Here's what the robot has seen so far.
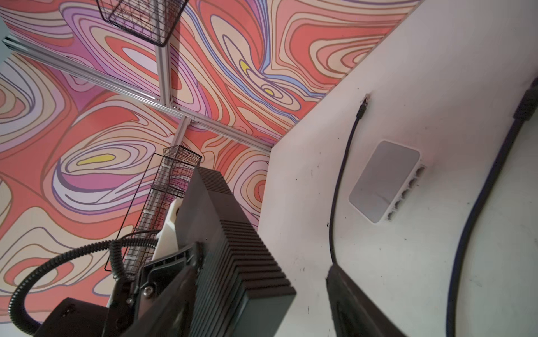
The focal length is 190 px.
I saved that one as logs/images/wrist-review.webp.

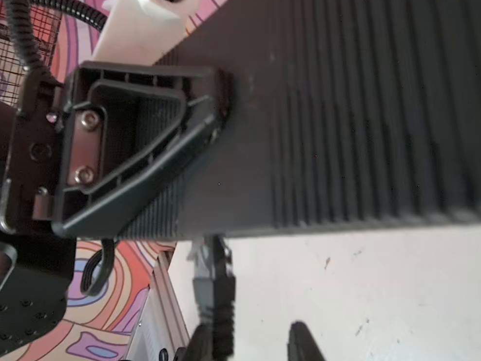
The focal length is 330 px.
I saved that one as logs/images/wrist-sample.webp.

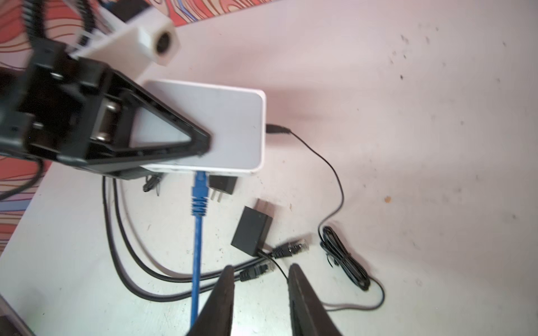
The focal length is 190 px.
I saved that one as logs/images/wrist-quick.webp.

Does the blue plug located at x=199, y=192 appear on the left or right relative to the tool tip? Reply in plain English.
Pretty sure it's left.

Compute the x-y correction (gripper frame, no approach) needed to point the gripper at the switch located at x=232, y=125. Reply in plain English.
Move 1.9cm to the left and 4.7cm up to align with the switch located at x=232, y=125.

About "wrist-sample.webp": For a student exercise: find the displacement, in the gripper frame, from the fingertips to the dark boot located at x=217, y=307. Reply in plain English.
Looks like 0.7cm to the left, 0.5cm up and 0.7cm forward.

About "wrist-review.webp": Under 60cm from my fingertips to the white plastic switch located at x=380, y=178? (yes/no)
Yes

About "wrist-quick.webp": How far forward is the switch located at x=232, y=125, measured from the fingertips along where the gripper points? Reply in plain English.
Looks like 9.2cm.

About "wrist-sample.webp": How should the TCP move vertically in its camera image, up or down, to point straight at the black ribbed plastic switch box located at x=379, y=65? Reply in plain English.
That's a move up.

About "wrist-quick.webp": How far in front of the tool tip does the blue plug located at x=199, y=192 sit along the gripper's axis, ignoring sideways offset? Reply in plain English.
The blue plug located at x=199, y=192 is 6.6cm ahead.

